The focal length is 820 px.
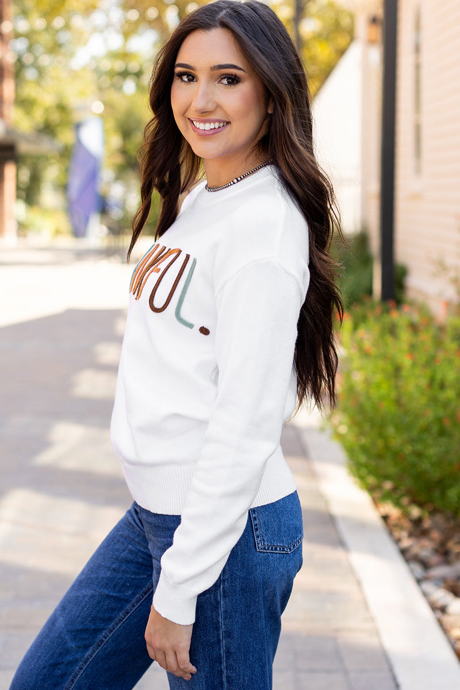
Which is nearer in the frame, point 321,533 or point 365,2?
point 321,533

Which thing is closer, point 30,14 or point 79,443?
point 79,443

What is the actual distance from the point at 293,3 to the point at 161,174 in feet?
45.0

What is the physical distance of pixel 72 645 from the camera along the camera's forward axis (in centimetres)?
183

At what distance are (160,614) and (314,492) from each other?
136 inches

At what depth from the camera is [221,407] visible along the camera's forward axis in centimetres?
143

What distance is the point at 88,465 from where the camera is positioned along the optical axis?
5379 mm

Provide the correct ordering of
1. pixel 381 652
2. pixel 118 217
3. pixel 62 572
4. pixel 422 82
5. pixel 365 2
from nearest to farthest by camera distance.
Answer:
pixel 381 652, pixel 62 572, pixel 422 82, pixel 365 2, pixel 118 217

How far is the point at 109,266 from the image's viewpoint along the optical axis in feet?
64.4

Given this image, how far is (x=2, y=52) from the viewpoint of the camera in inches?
1041

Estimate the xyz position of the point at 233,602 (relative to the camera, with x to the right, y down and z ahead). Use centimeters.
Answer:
(1, 49, 154)

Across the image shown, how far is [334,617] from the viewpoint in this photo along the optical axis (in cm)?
336

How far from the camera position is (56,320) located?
1148 cm

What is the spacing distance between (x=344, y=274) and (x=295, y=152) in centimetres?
54

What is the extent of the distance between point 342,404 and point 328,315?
300 cm

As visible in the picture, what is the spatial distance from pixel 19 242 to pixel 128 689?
2862 centimetres

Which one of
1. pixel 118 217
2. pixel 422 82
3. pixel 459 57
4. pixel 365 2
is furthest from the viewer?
pixel 118 217

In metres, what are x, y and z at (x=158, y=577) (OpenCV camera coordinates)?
(-0.15, 0.47, 1.66)

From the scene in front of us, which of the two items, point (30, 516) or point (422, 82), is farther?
point (422, 82)

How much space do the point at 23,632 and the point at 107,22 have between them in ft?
51.9

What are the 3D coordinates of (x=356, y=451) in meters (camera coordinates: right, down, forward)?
(0.69, 0.58, 4.48)

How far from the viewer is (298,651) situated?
3.11 meters

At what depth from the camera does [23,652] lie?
3070 mm
